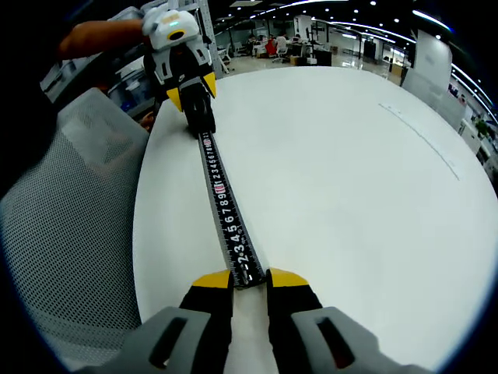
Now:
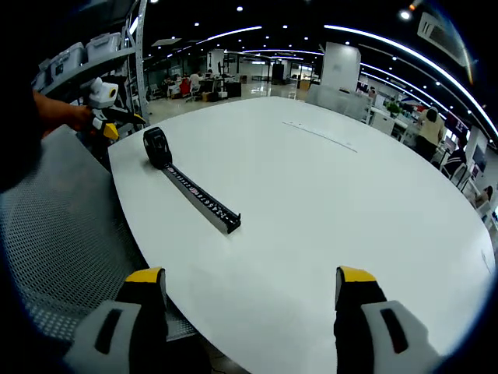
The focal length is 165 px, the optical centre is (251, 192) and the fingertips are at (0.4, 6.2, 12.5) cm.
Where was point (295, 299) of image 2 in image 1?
out of view
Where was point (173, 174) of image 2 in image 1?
[206, 151]
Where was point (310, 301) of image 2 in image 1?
out of view
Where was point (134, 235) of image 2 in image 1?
[133, 227]
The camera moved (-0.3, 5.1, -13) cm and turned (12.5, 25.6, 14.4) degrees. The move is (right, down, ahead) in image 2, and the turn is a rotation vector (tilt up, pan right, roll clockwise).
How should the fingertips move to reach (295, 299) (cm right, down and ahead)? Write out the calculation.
Same point in image 1: out of view, so can't triangulate
Depth: about 15.3 cm
Right of the camera: about 4.9 cm
Down from the camera: about 12.1 cm
From the fingertips = (right, down, depth) - fingertips = (4.9, 12.1, 15.3) - (0.4, 6.2, 12.5) = (4.5, 5.9, 2.8) cm
Between the fingers? no
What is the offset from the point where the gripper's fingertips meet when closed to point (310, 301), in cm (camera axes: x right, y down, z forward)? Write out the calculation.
Same point in image 1: out of view, so can't triangulate
Depth: about 15.0 cm
Right of the camera: about 6.8 cm
Down from the camera: about 12.5 cm
From the fingertips = (right, down, depth) - fingertips = (6.8, 12.5, 15.0) - (0.4, 6.2, 12.5) = (6.4, 6.3, 2.5) cm
Between the fingers? no
